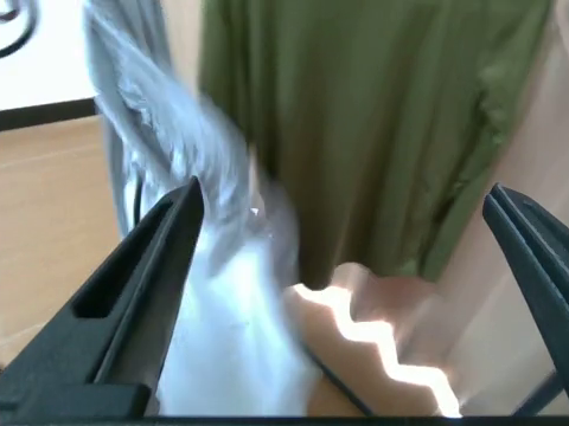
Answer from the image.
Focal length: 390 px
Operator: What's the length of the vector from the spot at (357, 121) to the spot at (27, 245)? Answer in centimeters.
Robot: About 105.6 cm
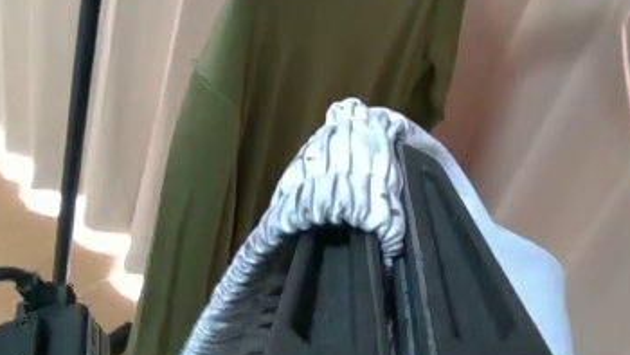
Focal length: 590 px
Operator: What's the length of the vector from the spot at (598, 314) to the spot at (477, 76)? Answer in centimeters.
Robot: About 30.9 cm
